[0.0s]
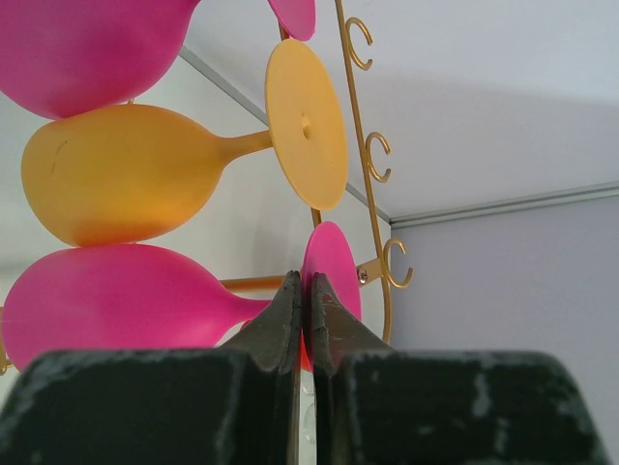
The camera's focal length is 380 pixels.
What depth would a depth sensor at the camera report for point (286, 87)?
roughly 14.8 cm

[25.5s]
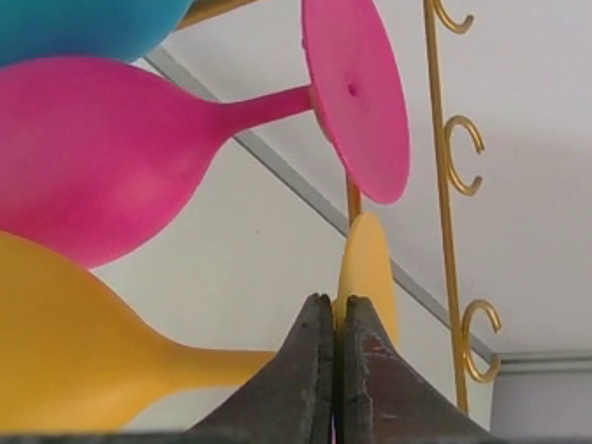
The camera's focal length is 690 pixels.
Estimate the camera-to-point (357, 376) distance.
roughly 9.7 cm

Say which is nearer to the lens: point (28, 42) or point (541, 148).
point (28, 42)

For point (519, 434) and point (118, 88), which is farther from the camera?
point (519, 434)

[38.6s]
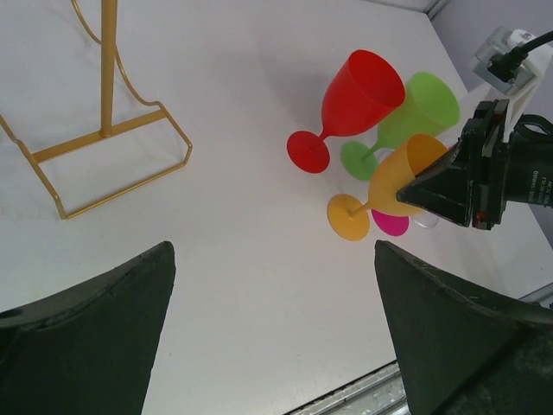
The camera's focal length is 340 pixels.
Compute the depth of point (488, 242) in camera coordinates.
roughly 62.2 cm

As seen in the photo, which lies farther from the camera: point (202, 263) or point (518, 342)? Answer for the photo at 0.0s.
point (518, 342)

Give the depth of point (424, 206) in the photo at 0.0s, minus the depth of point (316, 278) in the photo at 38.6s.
60.3 cm

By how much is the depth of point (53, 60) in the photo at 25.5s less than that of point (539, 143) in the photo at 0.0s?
49.6 cm

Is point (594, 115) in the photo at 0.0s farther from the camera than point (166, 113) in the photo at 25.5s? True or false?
true

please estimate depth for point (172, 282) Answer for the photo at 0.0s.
roughly 17.8 cm

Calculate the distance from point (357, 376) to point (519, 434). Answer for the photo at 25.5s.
roughly 108.1 cm

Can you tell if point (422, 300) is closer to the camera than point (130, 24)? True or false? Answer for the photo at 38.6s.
true

